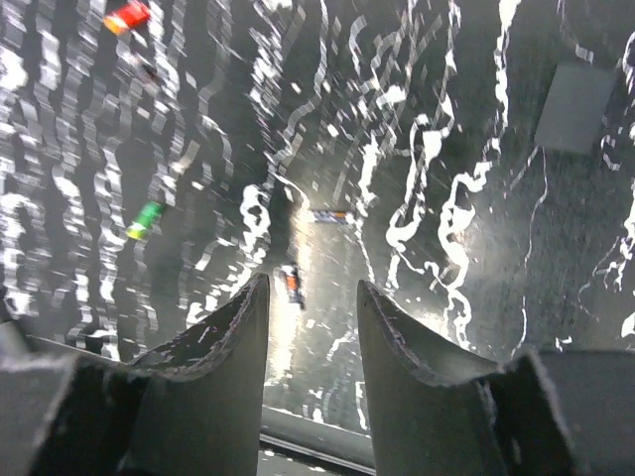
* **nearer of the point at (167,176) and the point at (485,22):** point at (485,22)
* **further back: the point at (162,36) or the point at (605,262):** point at (162,36)
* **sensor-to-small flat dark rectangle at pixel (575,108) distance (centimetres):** 26.8
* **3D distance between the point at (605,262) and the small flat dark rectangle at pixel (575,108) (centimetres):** 11.1
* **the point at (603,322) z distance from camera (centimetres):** 27.8
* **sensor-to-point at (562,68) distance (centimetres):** 26.8
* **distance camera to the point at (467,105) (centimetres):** 29.0
